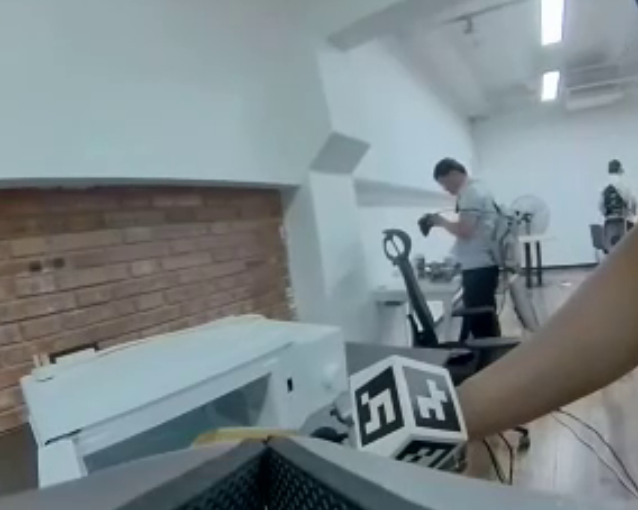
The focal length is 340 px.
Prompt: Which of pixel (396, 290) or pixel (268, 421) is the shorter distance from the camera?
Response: Pixel (268, 421) is closer.

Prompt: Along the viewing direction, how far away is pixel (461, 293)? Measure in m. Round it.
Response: 2.2 m.

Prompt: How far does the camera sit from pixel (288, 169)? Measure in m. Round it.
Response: Close to 1.5 m.

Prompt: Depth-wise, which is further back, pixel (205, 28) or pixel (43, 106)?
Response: Pixel (205, 28) lies farther out.

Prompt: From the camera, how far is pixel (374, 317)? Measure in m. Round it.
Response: 2.0 m.

